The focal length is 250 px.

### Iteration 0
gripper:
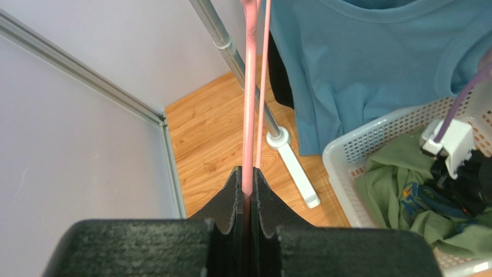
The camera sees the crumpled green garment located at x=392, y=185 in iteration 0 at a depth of 466 millimetres.

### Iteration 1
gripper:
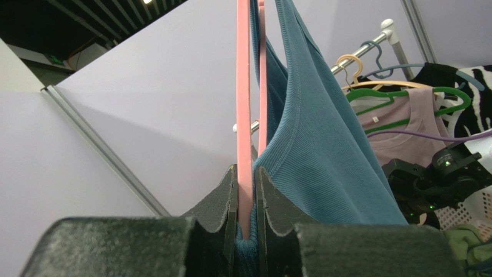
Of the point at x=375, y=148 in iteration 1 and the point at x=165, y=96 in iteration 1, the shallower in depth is the point at x=375, y=148 in iteration 1.

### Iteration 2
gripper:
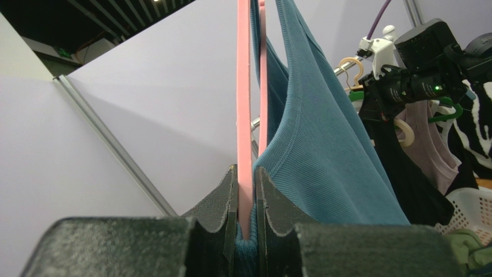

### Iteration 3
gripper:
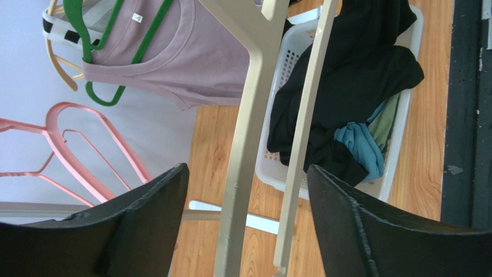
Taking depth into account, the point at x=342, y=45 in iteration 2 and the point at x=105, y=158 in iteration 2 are 914 millimetres apart.

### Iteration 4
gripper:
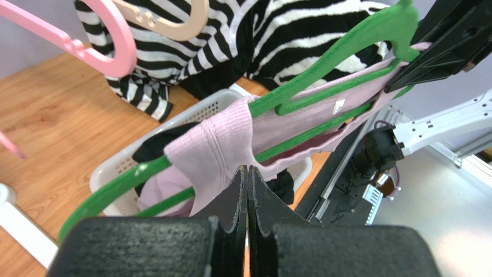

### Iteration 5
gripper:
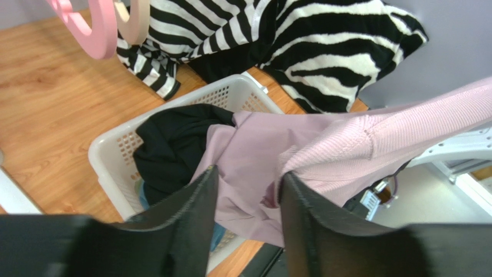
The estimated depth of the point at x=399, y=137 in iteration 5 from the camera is 150 millimetres.
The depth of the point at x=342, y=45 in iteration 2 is 932 millimetres.
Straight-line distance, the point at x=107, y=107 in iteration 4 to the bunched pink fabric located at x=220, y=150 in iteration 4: 565 millimetres.
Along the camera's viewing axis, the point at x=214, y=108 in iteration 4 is 566 millimetres out.
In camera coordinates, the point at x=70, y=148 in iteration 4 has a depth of 522 millimetres.
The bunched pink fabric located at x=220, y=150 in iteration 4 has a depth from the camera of 136 millimetres.
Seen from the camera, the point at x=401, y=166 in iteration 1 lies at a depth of 461 millimetres.
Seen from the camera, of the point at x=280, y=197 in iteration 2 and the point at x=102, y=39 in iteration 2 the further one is the point at x=102, y=39 in iteration 2.
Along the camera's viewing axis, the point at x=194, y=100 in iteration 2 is 861 millimetres out.
